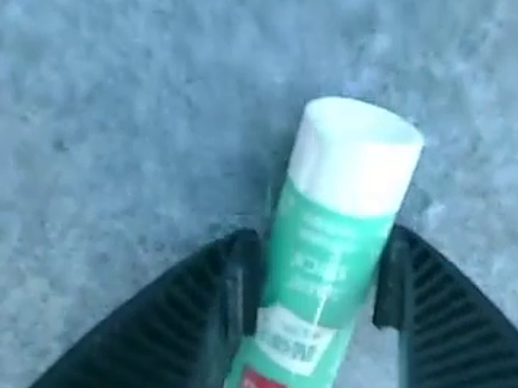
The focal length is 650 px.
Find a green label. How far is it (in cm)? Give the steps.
Location: (325, 253)
Edge pixels: (262, 298), (351, 329)
Size in the image = sqrt((351 - 262)**2 + (329 - 298)**2) = 94 px
Actual size ~ 1.9 cm
Depth = focal length * actual size / size in the image = 650 * 1.9 / 94 = 13.1 cm
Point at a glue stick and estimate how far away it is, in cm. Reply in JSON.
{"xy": [357, 151], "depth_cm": 12.0}
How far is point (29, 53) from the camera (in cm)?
14.2
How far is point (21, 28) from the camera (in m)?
0.140
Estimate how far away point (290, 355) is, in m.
0.128
